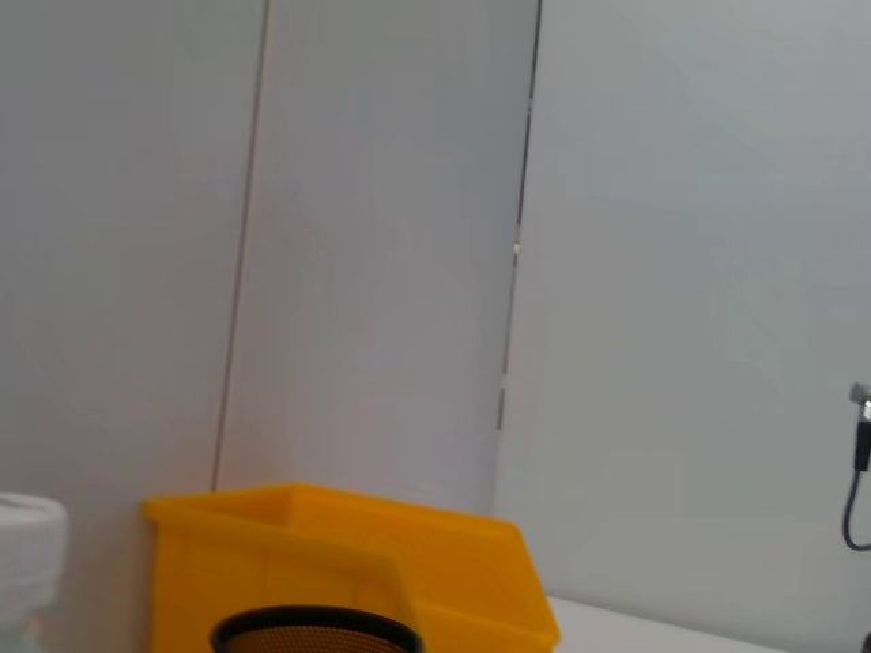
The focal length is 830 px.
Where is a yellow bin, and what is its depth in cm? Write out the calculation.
Location: (452, 574)
Edge pixels: (155, 568), (532, 568)
Apparent size = 532 - 155 = 377 px
True size: about 22.4 cm
Distance from the camera = focal length * true size / apparent size = 830 * 22.4 / 377 = 49.3 cm
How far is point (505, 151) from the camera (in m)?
0.861
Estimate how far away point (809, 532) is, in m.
0.728
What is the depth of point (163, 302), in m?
0.499
